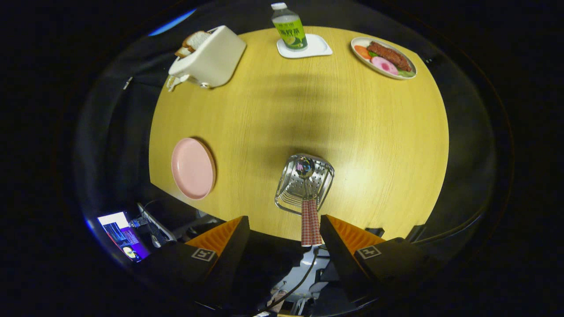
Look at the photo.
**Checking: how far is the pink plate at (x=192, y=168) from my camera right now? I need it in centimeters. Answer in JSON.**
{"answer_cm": 39}

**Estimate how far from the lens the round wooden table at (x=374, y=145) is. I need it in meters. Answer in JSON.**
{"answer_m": 0.26}

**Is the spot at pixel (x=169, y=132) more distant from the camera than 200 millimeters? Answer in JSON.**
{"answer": true}

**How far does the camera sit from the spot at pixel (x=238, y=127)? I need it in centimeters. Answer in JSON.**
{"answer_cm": 34}

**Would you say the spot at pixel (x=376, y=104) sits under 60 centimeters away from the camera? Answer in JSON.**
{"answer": true}

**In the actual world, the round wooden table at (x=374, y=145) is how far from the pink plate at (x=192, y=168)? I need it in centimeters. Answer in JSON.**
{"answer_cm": 50}

